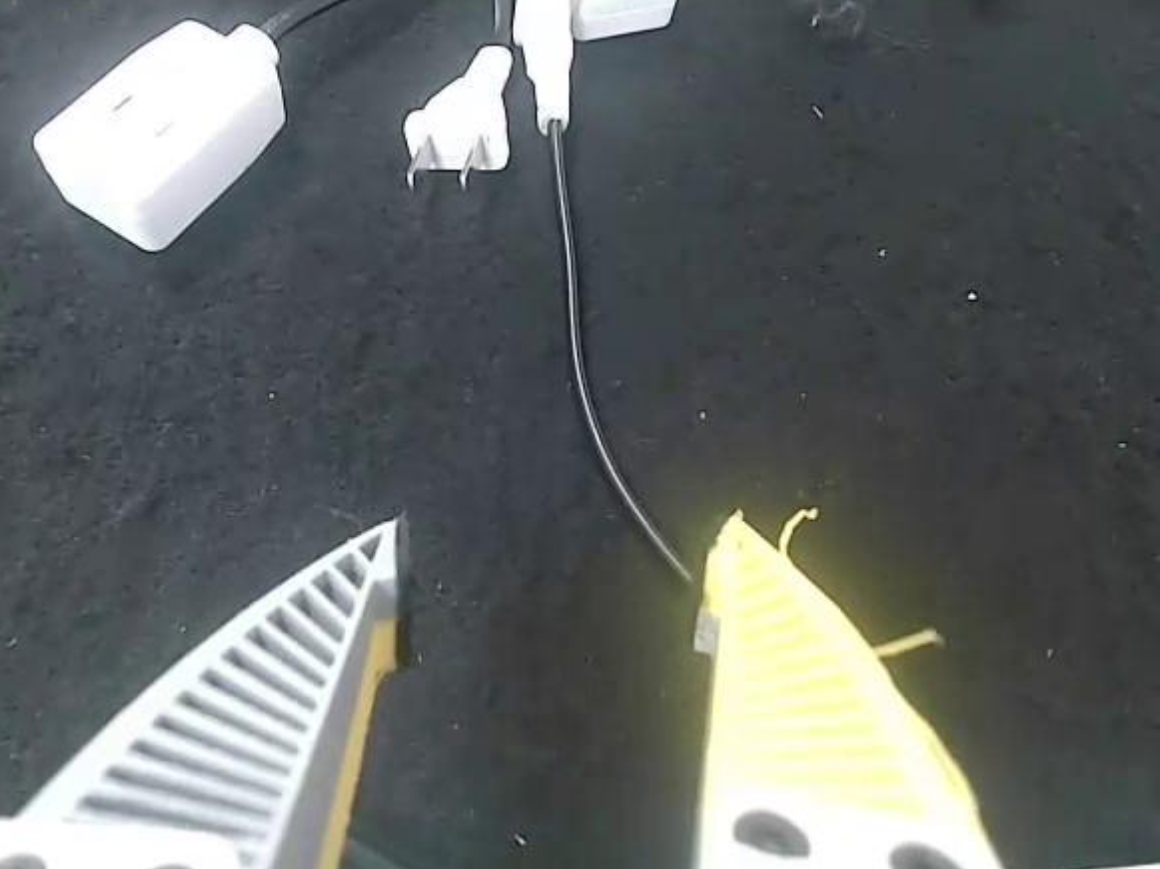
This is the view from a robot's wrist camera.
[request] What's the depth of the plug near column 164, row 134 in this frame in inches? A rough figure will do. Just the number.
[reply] 8
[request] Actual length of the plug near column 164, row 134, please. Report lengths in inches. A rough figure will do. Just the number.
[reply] 2
